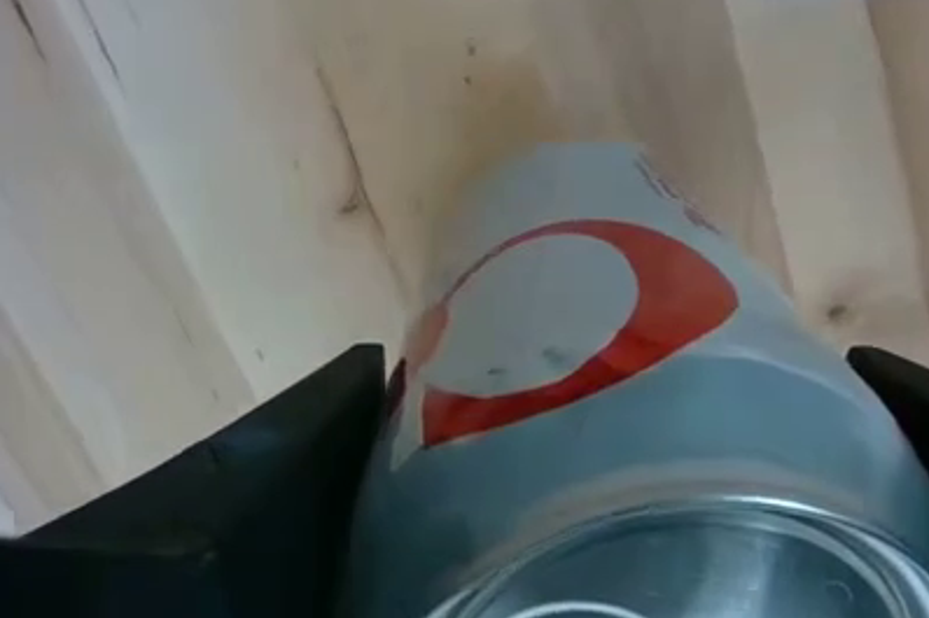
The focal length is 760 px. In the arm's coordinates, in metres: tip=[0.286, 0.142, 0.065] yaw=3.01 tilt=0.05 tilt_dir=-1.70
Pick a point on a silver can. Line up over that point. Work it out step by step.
Silver can: at (633, 430)
Going straight down, the gripper lands at: (643, 387)
Offset right in the image ≈ -0.004 m
Offset up in the image ≈ 0.016 m, ignoring height (the point only appears below the landing spot because of the viewpoint)
Image right, in the arm's axes = (cos(yaw), sin(yaw)) = (cos(3.01), sin(3.01)) = (-0.991, 0.131)
Image up, in the arm's axes = (-sin(yaw), cos(yaw)) = (-0.131, -0.991)
Move = offset right × image right + offset up × image up = -0.004 × (-0.991, 0.131) + 0.016 × (-0.131, -0.991) = (0.002, -0.016) m
Goal = tip + move = (0.286, 0.142) + (0.002, -0.016) = (0.288, 0.126) m
Length of the move = √(0.002² + (-0.016)²) = 0.016 m
Already lined up (within 0.02 m)? 0.016 < 0.02, so yes
